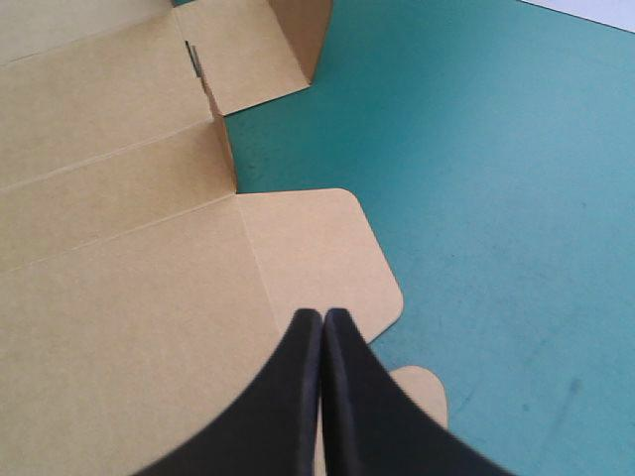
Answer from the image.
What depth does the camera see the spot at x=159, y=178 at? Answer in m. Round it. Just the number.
0.46
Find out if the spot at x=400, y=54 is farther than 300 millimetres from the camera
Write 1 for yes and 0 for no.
1
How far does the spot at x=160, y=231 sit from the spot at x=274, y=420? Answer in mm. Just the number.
384
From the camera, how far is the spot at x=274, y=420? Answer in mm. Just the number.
72
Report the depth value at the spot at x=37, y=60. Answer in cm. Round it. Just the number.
56
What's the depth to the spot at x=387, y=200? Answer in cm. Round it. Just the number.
43
